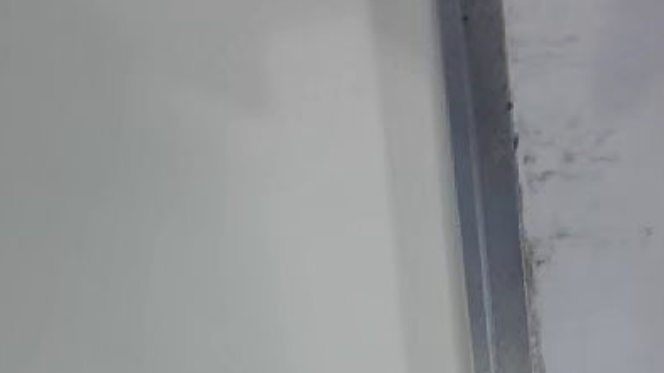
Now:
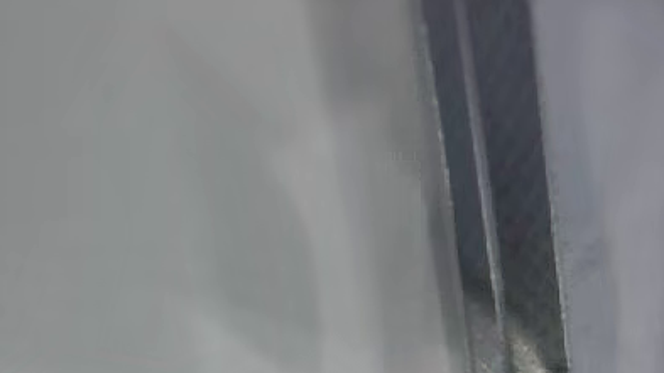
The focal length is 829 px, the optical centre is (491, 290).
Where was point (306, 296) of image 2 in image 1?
out of view
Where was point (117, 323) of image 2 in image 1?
out of view
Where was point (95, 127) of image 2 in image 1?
out of view
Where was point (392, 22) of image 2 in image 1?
out of view
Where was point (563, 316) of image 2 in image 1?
out of view
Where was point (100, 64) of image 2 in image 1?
out of view
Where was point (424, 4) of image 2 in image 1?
out of view
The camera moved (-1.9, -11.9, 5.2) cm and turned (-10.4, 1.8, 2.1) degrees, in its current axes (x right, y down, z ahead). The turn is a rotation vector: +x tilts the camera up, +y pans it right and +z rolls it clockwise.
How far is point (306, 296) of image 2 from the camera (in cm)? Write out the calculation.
Match in image 1: out of view, so can't triangulate
Depth ≈ 13.4 cm
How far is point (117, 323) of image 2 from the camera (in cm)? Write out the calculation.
Match in image 1: out of view, so can't triangulate
Depth ≈ 13.1 cm
